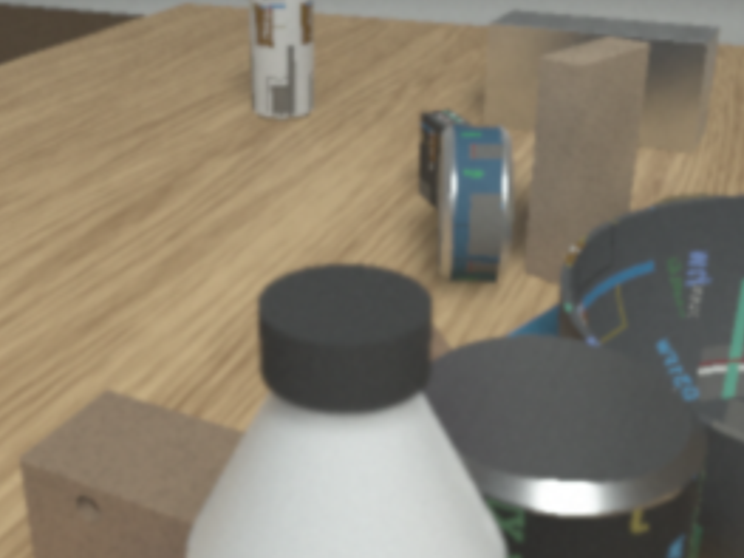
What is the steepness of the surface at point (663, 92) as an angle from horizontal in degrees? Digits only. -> 90
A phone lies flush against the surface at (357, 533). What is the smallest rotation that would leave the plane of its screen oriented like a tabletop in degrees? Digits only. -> 63
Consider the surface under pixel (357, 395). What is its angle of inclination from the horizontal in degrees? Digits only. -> 90
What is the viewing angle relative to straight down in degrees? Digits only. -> 64
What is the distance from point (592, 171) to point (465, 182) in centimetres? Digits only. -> 7.7
